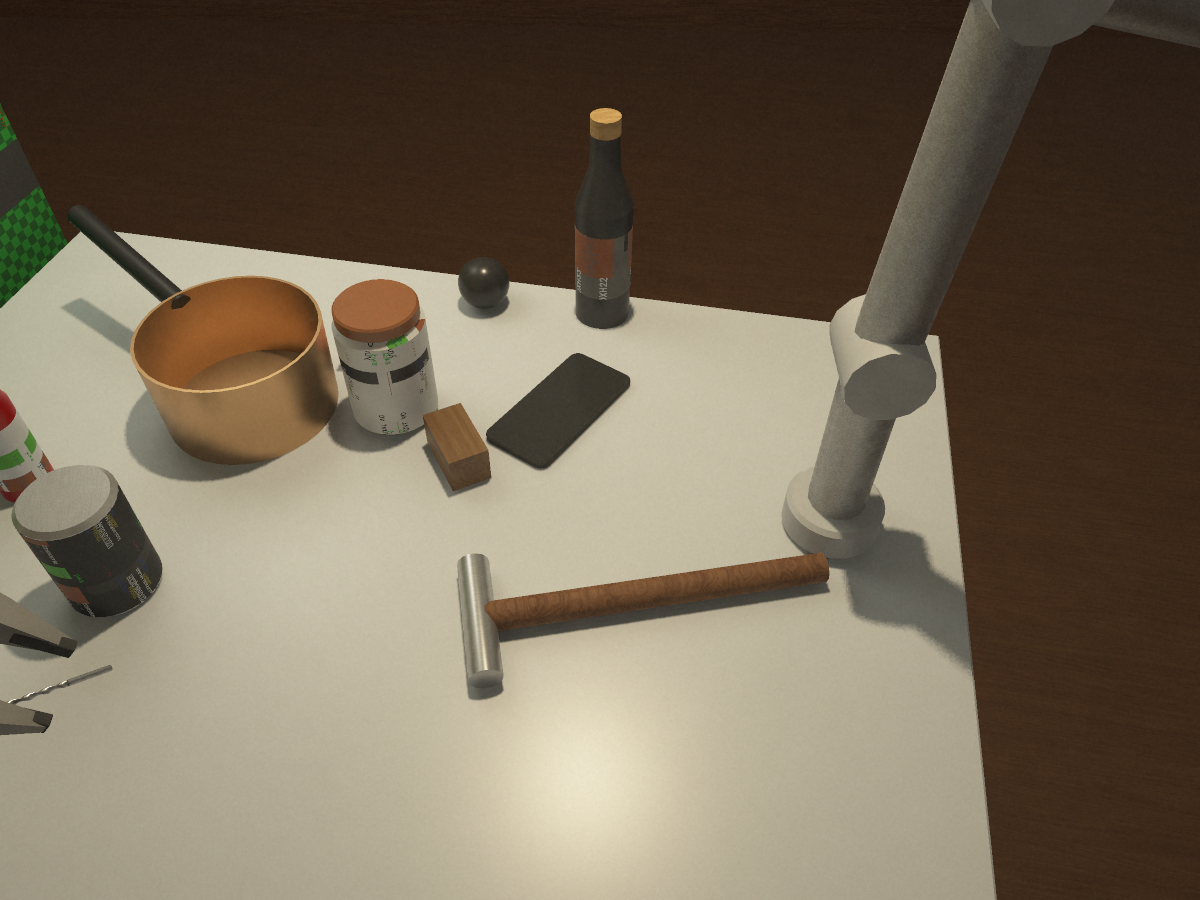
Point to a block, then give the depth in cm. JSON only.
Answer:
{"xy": [457, 446], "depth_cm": 82.5}

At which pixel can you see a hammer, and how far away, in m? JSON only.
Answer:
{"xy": [605, 600], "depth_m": 0.730}

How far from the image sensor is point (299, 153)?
3108 millimetres

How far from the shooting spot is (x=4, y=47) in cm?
365.3

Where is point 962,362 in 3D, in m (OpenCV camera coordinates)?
(0.957, -0.231, 2.406)

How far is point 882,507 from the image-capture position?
0.787 metres

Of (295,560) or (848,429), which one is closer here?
(848,429)

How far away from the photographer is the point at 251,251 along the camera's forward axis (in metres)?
1.094

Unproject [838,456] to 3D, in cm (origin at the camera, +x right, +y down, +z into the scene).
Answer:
(19.0, 0.5, 72.7)

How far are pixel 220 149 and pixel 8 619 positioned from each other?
3029 mm

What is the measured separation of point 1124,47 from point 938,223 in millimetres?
4086

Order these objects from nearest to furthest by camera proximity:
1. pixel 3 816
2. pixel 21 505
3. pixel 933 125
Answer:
pixel 933 125 < pixel 3 816 < pixel 21 505

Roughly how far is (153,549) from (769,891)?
54.7 centimetres

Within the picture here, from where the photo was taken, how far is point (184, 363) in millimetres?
918

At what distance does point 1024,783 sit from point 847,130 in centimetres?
240.1

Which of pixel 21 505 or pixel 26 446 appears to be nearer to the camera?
pixel 21 505

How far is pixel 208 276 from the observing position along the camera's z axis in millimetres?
1059

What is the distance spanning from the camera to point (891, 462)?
87.0 cm

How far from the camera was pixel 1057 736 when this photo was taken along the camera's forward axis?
168.5 centimetres
